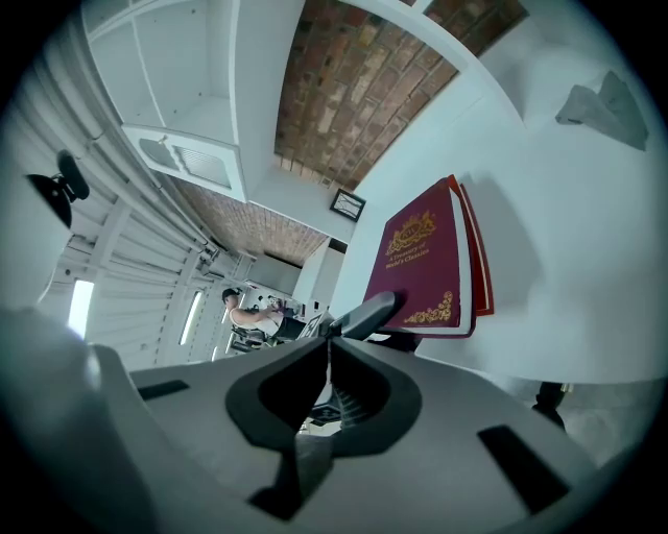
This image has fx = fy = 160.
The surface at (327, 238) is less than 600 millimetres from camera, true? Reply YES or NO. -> NO
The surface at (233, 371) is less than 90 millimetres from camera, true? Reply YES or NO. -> YES
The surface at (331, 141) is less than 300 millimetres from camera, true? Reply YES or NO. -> NO
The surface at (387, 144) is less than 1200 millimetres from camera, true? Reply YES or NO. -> YES
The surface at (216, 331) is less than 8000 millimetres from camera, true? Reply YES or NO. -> YES
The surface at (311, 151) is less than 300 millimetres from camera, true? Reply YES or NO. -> NO
